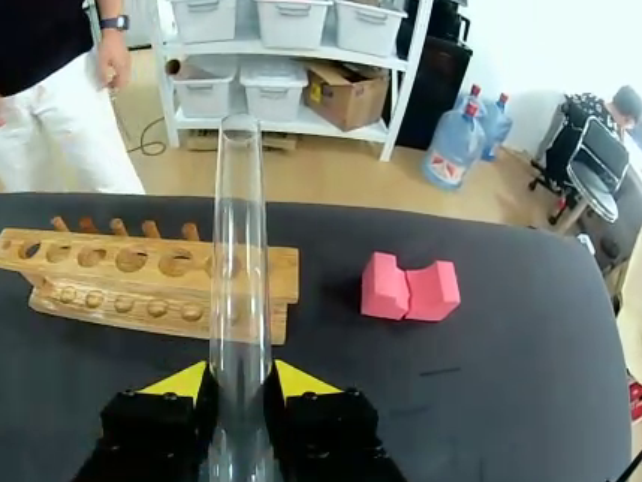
the surface at (424, 464) depth value:
7.9 inches
pink block position in the image:
(415, 283)
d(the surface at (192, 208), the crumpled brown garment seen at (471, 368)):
no crumpled brown garment in view
direct distance the surface at (310, 192)–the surface at (391, 352):
49.1 inches
pixel of the wooden rack:
(142, 283)
